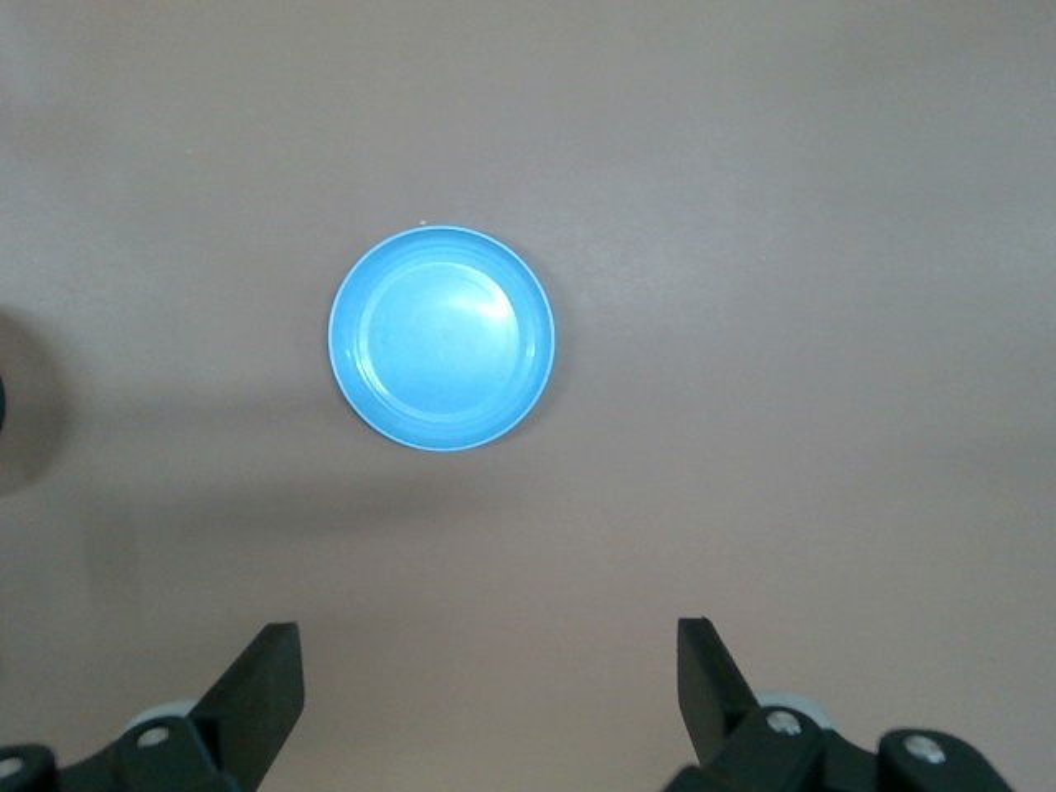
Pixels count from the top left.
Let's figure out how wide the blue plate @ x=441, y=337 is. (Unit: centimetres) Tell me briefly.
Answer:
19.8cm wide.
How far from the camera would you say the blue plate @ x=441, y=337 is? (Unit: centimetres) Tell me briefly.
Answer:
Approximately 57.7cm.
